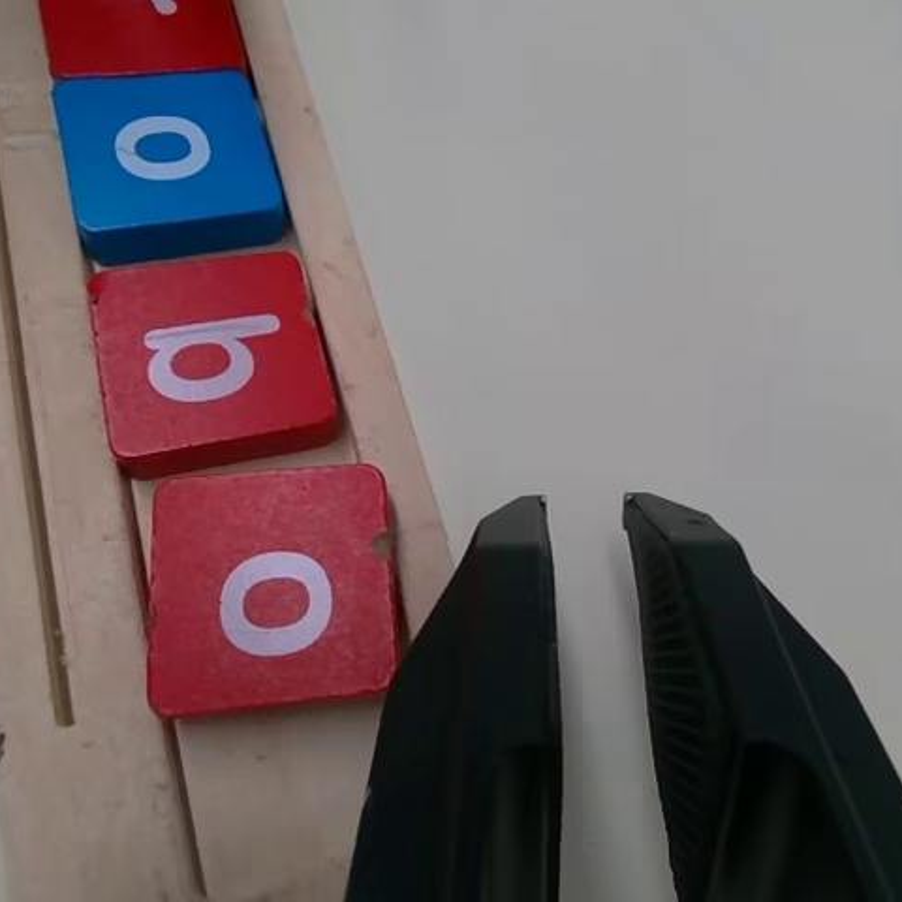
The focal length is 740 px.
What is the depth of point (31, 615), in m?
0.096
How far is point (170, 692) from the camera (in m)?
0.093
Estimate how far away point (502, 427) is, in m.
0.129
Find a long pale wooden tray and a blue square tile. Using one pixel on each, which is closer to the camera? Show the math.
Long pale wooden tray: at (123, 807), depth ≈ 9.1 cm
Blue square tile: at (173, 177), depth ≈ 11.8 cm
Compare the depths: 9.1 < 11.8
Closer: long pale wooden tray
